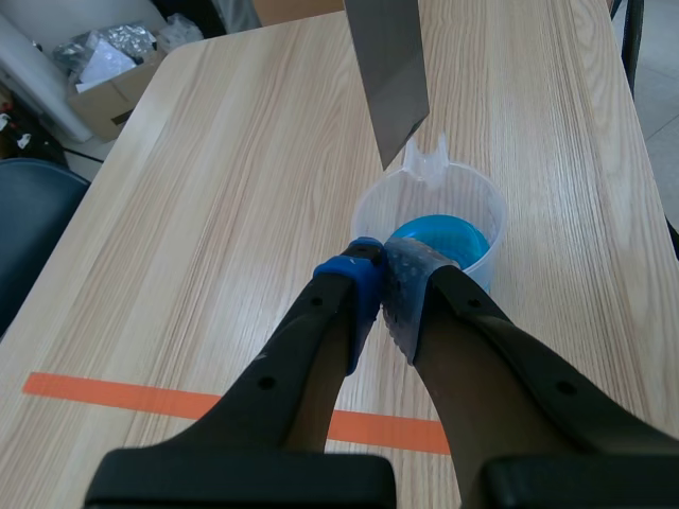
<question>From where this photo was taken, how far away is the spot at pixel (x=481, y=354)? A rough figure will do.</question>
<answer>8 cm</answer>
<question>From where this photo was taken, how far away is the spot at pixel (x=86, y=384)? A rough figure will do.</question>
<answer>37 cm</answer>
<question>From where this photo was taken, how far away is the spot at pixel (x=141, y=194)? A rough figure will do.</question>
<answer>49 cm</answer>
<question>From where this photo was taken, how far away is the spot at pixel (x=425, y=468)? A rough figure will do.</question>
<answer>26 cm</answer>
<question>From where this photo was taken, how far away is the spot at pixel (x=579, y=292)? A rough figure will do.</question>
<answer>29 cm</answer>
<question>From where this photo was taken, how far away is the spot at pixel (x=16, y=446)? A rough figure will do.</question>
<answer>35 cm</answer>
